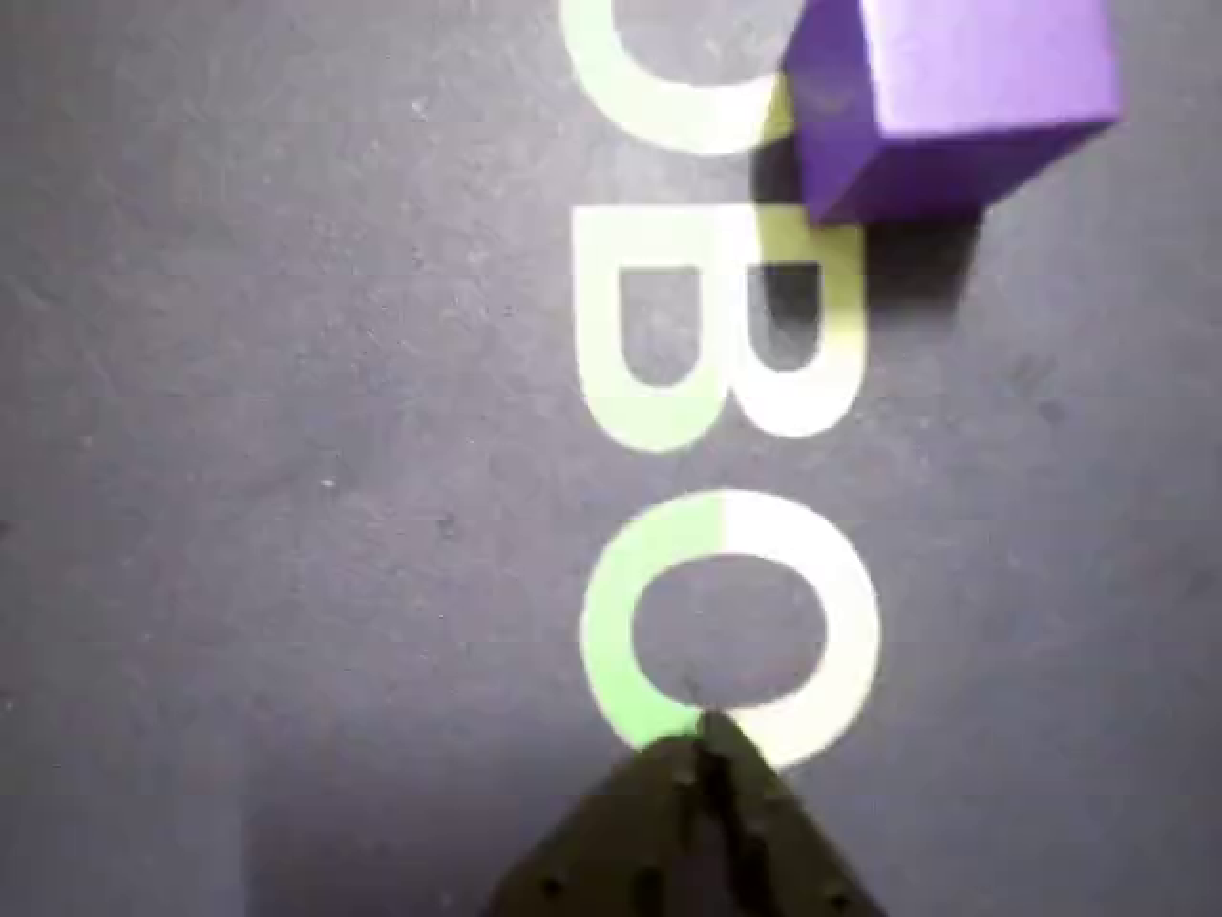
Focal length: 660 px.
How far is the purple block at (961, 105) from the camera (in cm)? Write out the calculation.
True size ~ 3.1 cm
Edges: (793, 112), (1119, 99)
Apparent size = sqrt((1119 - 793)**2 + (112 - 99)**2) = 326 px
Depth = focal length * true size / apparent size = 660 * 3.1 / 326 = 6.3 cm
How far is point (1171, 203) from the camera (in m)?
0.08
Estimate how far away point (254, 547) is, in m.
0.08
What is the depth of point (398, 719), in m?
0.08
